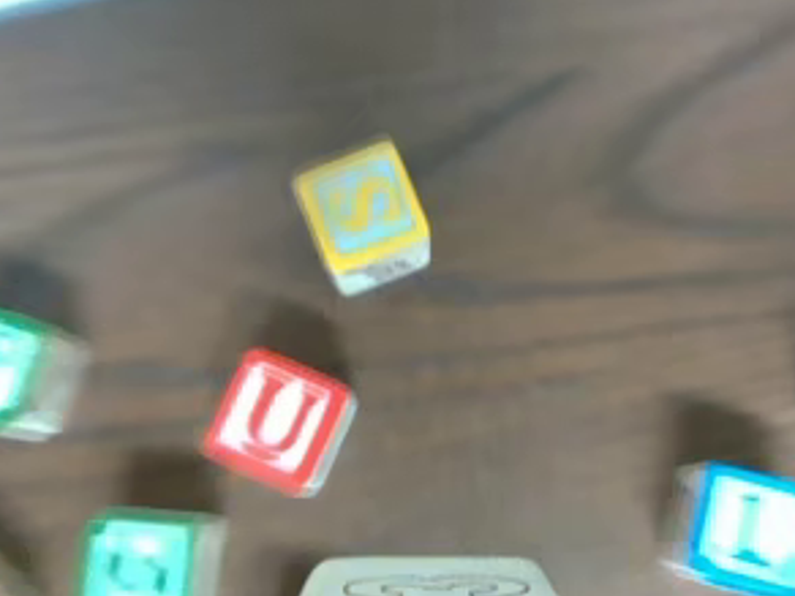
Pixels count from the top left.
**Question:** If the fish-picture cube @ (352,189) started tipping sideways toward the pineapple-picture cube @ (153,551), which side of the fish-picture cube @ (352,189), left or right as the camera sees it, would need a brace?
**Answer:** left

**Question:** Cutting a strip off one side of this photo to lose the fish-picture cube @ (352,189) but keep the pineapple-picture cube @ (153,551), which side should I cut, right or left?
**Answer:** right

